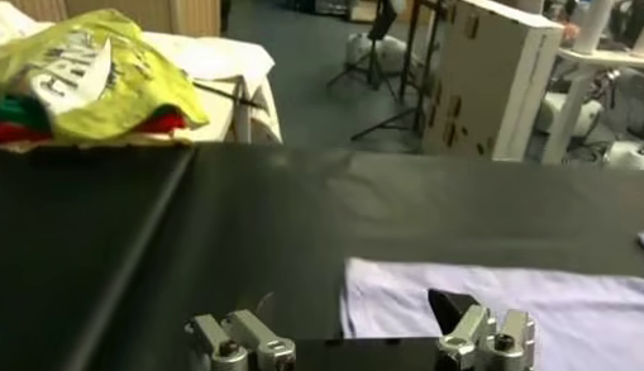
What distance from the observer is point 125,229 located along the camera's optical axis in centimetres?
41.1

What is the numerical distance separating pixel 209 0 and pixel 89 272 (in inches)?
85.16

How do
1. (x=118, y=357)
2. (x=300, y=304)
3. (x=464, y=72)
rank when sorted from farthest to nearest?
(x=464, y=72) → (x=300, y=304) → (x=118, y=357)

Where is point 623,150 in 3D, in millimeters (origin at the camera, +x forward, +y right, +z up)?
(2040, 1524, 179)

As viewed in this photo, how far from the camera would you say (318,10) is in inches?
236.14

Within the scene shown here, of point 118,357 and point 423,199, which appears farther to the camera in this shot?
point 423,199

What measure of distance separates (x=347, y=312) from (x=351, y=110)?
267.8cm

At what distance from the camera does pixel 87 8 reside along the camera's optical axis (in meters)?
1.886

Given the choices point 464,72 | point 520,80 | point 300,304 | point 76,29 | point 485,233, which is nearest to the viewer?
point 300,304

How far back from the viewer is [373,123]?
2.764 metres

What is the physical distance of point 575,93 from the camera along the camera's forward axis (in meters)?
1.451

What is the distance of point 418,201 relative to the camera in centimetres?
48.9

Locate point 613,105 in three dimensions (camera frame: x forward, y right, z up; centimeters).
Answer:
(344.9, 247.9, 67.7)

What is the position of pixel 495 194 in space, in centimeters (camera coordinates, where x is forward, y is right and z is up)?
(51.5, 21.9, -1.1)

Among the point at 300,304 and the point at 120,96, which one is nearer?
the point at 300,304

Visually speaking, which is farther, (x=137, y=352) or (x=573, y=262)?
(x=573, y=262)

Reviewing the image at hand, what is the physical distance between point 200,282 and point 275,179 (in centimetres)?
18.3

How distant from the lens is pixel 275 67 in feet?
12.043

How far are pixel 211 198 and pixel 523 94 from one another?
1130 millimetres

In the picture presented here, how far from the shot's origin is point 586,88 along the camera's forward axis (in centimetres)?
143.3

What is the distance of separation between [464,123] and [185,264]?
1.412 metres

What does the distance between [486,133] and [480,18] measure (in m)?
0.413

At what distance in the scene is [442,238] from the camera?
1.420ft
